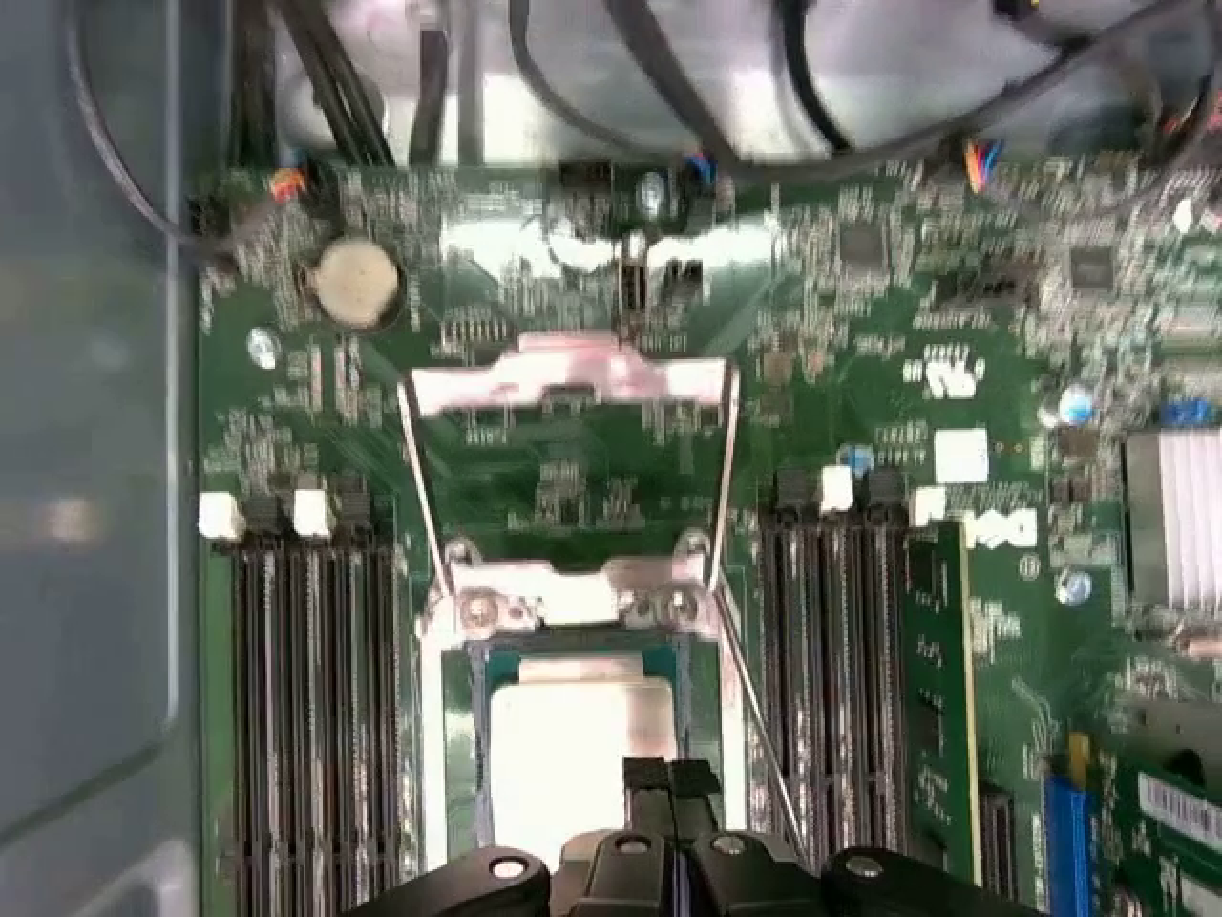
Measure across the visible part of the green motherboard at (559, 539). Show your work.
True size ≈ 22.0 cm
Edge pixels: (205, 539), (1138, 539)
Size in pixels = 1138 - 205 = 933 px
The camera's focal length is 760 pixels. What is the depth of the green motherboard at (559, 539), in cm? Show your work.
Depth = focal length × true size / size in pixels = 760 × 22.0 / 933 = 17.9 cm
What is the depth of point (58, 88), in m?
0.14
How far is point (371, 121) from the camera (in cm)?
19.5
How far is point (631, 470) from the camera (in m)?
0.18
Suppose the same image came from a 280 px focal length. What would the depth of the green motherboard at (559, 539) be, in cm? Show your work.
Depth = focal length × true size / size in pixels = 280 × 22.0 / 933 = 6.6 cm
